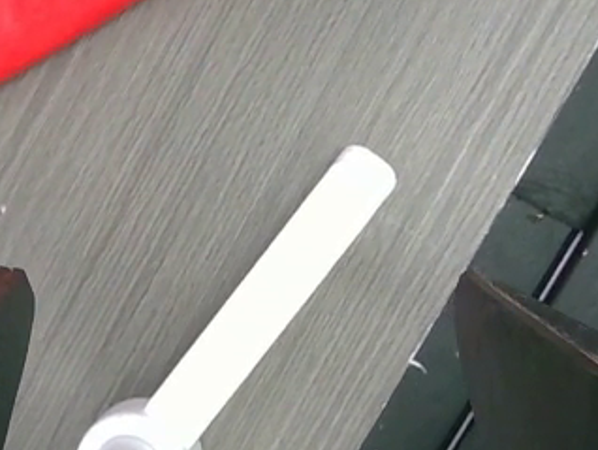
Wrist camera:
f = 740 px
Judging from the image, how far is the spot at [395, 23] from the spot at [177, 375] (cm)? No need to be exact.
Looks like 20 cm.

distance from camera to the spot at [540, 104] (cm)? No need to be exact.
About 36 cm.

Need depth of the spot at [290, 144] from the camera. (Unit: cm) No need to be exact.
About 36 cm from the camera.

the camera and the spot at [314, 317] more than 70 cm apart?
nope

